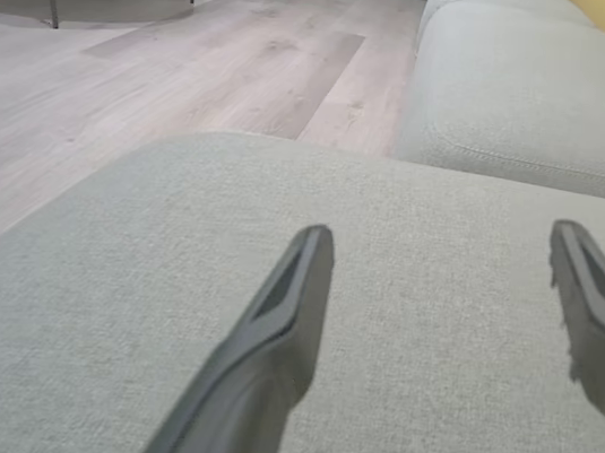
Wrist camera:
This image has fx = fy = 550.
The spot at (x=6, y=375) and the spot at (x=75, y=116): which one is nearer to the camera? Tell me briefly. The spot at (x=6, y=375), by the look of it.
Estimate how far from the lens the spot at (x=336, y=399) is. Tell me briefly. That's 266 mm.
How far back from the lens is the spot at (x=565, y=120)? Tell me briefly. It's about 683 mm away.
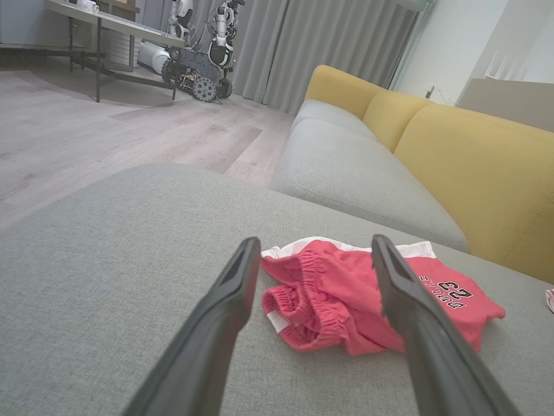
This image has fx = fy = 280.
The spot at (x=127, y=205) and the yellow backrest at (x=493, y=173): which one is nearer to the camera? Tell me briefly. The spot at (x=127, y=205), by the look of it.
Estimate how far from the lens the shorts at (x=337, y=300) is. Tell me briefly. That's 236 mm.
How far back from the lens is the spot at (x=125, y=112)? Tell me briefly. It's about 1782 mm away.
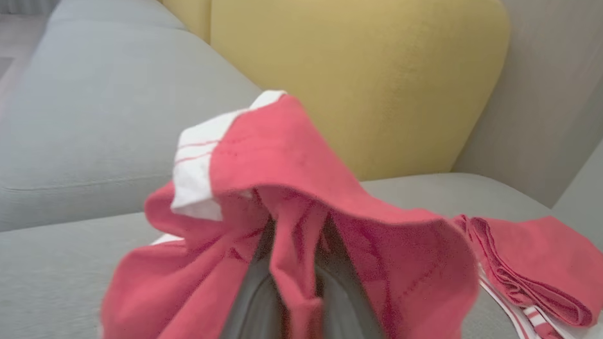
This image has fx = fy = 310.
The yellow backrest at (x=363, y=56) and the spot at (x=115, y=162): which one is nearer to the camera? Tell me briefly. The spot at (x=115, y=162), by the look of it.
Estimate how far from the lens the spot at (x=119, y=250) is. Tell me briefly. That's 280 mm.
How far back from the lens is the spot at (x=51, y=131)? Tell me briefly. It's about 463 mm away.
